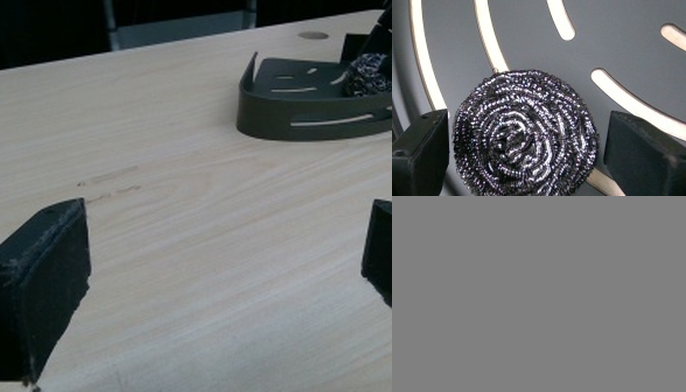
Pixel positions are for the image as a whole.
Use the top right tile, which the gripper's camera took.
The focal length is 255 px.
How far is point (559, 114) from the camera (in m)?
0.08
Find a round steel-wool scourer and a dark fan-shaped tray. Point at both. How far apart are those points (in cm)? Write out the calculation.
Round steel-wool scourer: at (524, 147), depth ≈ 7.7 cm
Dark fan-shaped tray: at (616, 20), depth ≈ 13.2 cm
Gap across the image ≈ 7.8 cm
Depth gap = 13.2 - 7.7 = 5.5 cm
Straight-line distance = √(gap across the image² + depth gap²) = √(7.8² + 5.5²) = 9.5 cm
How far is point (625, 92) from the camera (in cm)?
12.7
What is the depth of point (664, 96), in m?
0.12
